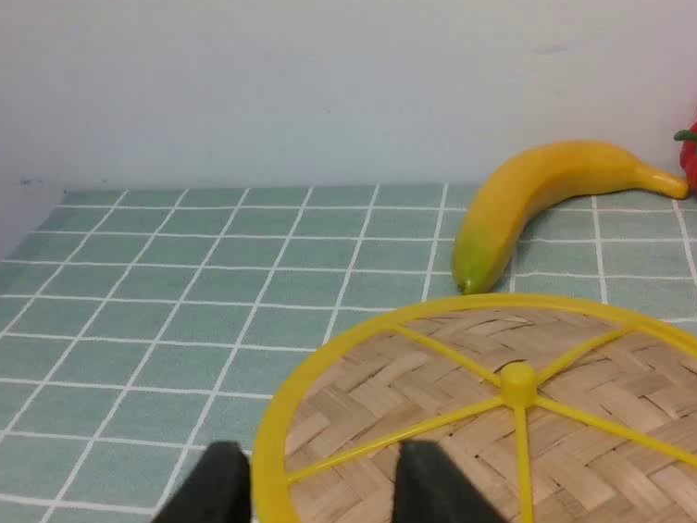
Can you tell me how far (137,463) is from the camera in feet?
1.23

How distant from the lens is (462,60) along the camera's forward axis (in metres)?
0.54

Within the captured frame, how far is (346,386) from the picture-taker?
1.232 ft

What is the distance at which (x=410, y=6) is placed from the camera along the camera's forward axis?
53.0 cm

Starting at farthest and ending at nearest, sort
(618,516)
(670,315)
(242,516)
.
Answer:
(670,315) > (618,516) > (242,516)

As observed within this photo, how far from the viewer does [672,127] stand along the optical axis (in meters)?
0.55

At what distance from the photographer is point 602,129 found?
1.822 feet

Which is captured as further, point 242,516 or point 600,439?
point 600,439

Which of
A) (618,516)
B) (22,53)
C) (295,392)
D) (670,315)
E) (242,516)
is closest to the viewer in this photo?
(242,516)

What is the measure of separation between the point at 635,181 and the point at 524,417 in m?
0.26

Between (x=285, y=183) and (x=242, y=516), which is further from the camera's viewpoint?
(x=285, y=183)

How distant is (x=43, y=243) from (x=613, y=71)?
38.9 cm

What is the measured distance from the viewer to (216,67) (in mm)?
569

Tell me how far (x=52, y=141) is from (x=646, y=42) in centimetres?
41.5

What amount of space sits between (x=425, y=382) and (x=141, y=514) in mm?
134

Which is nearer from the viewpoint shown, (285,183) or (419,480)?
(419,480)

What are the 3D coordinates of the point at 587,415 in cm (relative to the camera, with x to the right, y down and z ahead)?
(9.5, 6.1, 33.6)

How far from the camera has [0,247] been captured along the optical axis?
0.68 m

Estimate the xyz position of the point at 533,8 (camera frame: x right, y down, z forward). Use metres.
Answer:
(0.111, -0.153, 0.520)

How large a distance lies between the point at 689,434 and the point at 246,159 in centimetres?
37.0

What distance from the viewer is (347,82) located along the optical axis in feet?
1.84

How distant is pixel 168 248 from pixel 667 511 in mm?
353

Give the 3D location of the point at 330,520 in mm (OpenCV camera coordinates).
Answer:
(-7, 98, 313)
